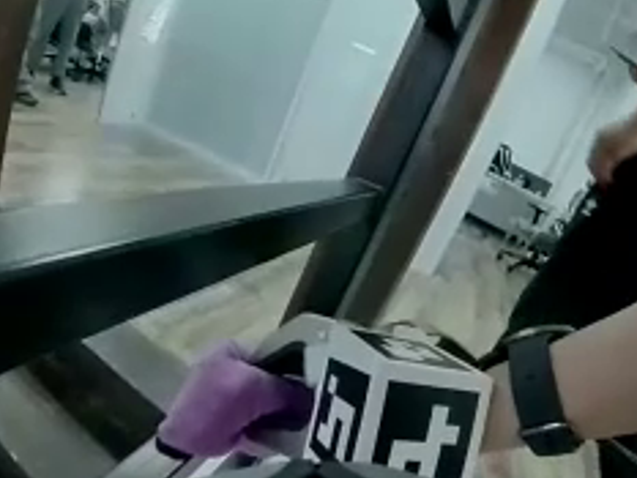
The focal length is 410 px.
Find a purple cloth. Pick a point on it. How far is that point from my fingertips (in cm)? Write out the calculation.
Where the fingertips would meet: pixel (334, 451), depth ≈ 11.0 cm
Purple cloth: pixel (225, 402), depth ≈ 29.3 cm
Forward = object depth − fingertip depth = 29.3 − 11.0 = 18.3 cm
Right of the fingertips ≈ -6.7 cm
Down from the fingertips ≈ 5.1 cm
Straight-line distance = √(forward² + right² + down²) = √(18.3² + (-6.7)² + 5.1²) = 20.1 cm
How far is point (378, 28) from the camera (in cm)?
229.6
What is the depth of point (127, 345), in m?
0.890
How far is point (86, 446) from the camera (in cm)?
77.6
